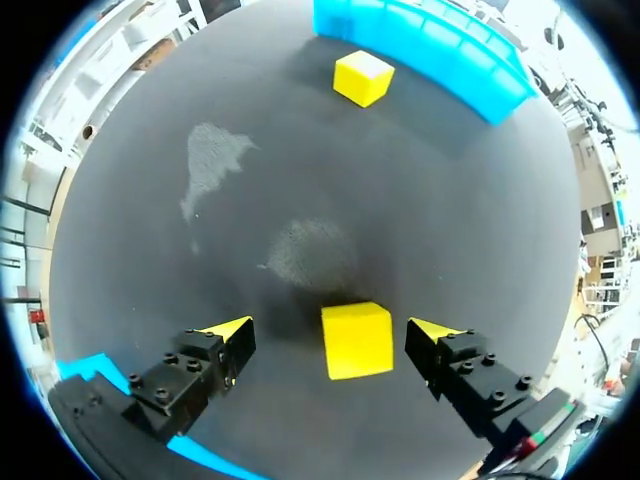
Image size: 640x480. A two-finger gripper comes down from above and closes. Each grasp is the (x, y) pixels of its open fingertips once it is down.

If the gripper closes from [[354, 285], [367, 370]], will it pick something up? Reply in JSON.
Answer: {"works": true}

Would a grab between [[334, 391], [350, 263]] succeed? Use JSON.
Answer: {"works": true}

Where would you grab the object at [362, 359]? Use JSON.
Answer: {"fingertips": [[303, 337], [397, 326]]}

